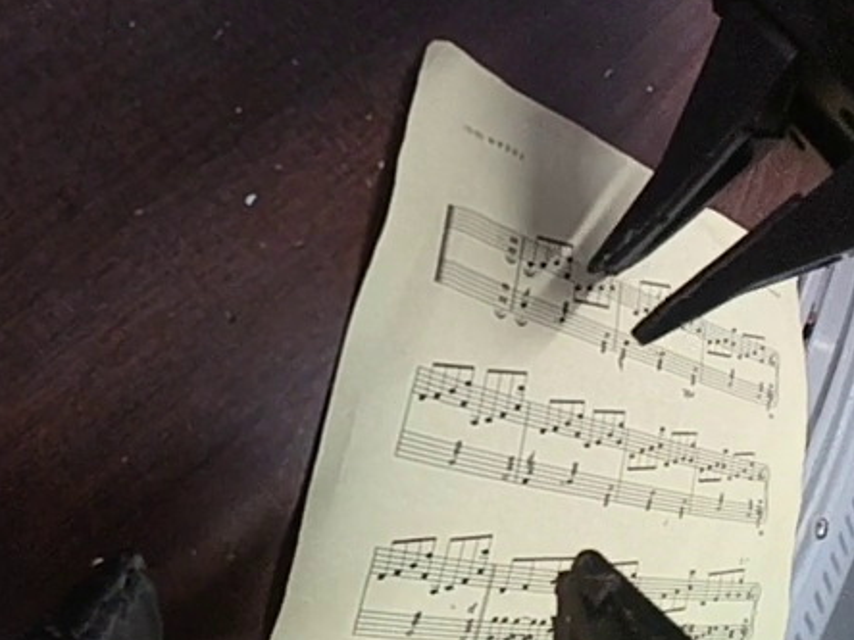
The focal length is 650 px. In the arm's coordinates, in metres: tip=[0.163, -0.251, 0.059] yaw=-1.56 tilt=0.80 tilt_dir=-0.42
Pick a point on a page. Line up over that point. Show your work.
Page: pixel (502, 435)
Spot straight below the gripper: (268, 542)
Offset right in the image ≈ 0.066 m
Offset up in the image ≈ 0.025 m
Image right, in the arm's axes = (cos(yaw), sin(yaw)) = (cos(-1.56), sin(-1.56)) = (0.011, -1.000)
Image up, in the arm's axes = (-sin(yaw), cos(yaw)) = (1.000, 0.011)
Move = offset right × image right + offset up × image up = 0.066 × (0.011, -1.000) + 0.025 × (1.000, 0.011) = (0.026, -0.066) m
Target = tip + move = (0.163, -0.251) + (0.026, -0.066) = (0.189, -0.317) m
Length of the move = √(0.026² + (-0.066)²) = 0.071 m
Already lined up (within 0.02 m)? 0.071 ≥ 0.02, so no
